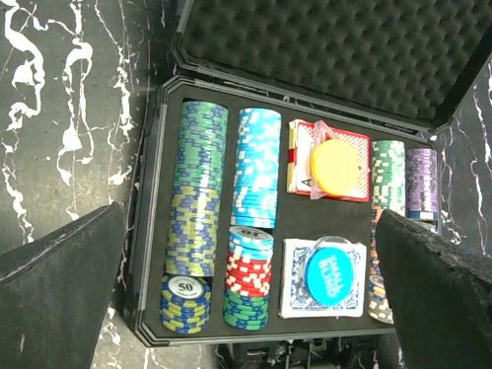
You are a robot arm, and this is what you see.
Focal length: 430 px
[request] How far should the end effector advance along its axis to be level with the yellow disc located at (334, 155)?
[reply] approximately 167 mm
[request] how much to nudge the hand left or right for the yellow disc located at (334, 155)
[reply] right by 75 mm
